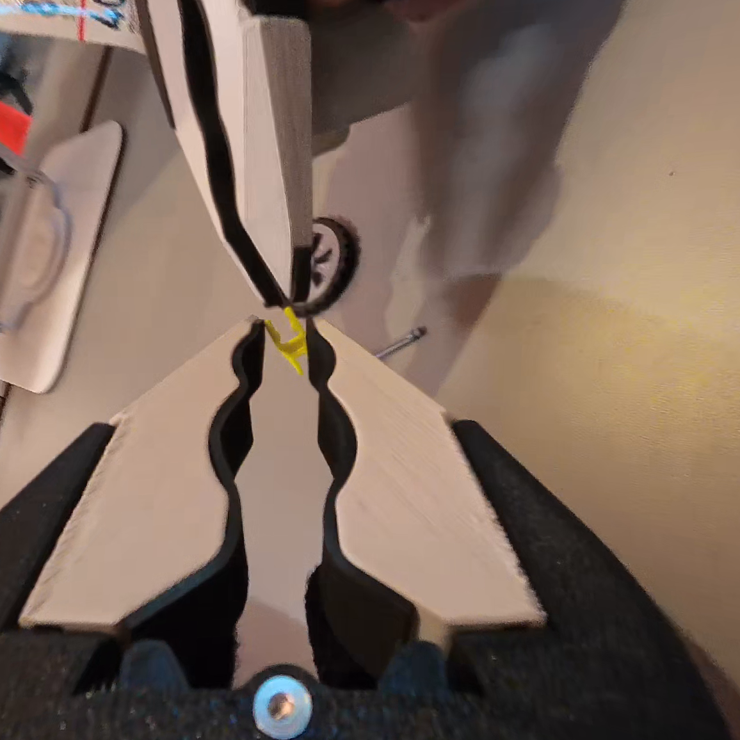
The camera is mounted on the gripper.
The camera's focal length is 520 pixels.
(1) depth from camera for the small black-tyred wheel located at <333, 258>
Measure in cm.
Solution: 22.4 cm
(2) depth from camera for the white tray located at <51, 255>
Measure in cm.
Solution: 39.1 cm
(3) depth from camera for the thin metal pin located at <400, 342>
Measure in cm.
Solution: 20.1 cm
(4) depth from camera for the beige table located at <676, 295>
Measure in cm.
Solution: 15.8 cm
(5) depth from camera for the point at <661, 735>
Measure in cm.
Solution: 5.7 cm
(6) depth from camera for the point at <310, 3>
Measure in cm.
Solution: 12.0 cm
